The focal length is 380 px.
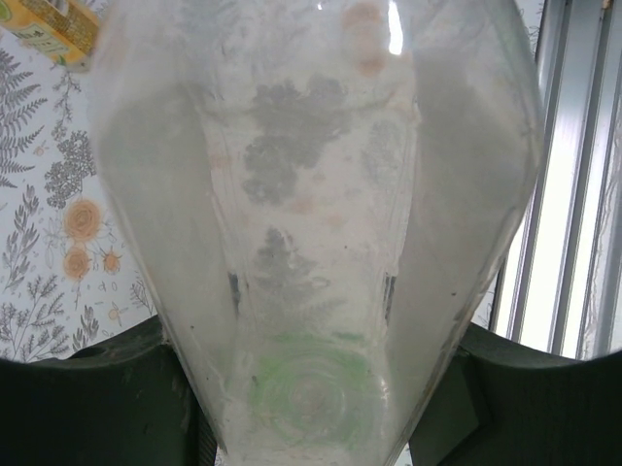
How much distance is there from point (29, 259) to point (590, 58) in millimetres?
538

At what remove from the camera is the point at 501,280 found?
0.30m

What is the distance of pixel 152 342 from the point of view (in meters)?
0.08

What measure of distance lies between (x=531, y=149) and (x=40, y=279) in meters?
0.47

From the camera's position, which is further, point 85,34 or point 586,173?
point 85,34

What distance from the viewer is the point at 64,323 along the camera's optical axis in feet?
1.19

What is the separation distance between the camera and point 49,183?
0.38 meters

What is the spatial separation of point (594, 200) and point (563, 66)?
113 mm

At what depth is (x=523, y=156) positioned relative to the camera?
31.2 centimetres

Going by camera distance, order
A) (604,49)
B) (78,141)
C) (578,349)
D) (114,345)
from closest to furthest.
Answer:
(114,345) → (578,349) → (604,49) → (78,141)

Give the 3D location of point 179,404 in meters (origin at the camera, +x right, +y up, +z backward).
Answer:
(-0.029, -0.038, -0.085)

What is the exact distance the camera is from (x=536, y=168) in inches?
12.08

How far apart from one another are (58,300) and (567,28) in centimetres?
51.4

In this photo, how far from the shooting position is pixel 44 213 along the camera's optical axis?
379mm

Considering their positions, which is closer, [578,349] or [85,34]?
[578,349]

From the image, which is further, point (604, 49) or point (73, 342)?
point (73, 342)

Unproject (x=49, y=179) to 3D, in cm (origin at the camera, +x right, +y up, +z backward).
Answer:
(-26.2, 5.6, -38.3)

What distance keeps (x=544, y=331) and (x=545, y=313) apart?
1.4 cm

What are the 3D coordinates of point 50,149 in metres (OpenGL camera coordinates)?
(-0.264, 0.086, -0.387)

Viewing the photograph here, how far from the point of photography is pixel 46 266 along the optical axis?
0.37 metres

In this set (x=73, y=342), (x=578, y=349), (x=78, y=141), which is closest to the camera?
(x=578, y=349)

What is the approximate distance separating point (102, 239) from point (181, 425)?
32.7 cm

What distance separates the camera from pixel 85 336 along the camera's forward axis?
0.36 meters
